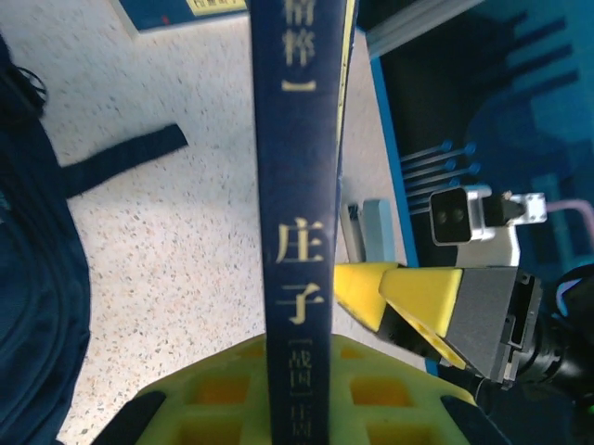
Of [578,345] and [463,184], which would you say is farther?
[463,184]

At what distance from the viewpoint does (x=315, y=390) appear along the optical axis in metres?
0.05

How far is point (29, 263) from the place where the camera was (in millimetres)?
189

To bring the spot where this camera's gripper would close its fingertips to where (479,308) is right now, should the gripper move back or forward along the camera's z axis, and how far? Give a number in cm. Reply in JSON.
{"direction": "forward", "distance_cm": 8.8}

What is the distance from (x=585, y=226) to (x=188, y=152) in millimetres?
586

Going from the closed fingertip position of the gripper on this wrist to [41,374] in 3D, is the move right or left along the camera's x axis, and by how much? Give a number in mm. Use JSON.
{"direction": "left", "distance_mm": 140}

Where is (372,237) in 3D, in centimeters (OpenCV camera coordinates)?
(10.6, 2.2, 50.9)

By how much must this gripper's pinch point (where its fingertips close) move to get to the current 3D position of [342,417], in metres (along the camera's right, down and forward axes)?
(0.006, -0.004, -0.037)

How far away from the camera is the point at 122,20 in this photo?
1.086ft

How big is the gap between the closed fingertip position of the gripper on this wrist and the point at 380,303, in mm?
197

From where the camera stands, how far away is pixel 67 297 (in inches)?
8.50

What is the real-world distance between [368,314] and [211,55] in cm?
32.6

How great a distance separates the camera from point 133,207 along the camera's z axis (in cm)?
30.7

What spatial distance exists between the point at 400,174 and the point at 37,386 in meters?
0.67

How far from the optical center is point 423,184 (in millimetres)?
710

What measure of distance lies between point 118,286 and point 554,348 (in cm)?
32.1

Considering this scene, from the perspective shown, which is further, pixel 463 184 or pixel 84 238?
pixel 463 184

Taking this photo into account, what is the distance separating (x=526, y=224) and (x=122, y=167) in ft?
2.00

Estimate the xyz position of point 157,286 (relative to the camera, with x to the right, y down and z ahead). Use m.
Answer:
(-0.120, 0.056, 0.311)

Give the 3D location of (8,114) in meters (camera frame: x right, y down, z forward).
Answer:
(-0.179, -0.067, 0.221)

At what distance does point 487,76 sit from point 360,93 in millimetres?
223

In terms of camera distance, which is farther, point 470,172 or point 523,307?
point 470,172

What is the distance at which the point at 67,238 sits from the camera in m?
0.23

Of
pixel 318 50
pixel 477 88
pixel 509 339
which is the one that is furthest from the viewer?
pixel 477 88

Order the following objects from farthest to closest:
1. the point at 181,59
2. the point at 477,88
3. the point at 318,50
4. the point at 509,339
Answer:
1. the point at 477,88
2. the point at 181,59
3. the point at 509,339
4. the point at 318,50

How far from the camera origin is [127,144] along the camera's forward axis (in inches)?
12.17

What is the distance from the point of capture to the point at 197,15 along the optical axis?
0.39m
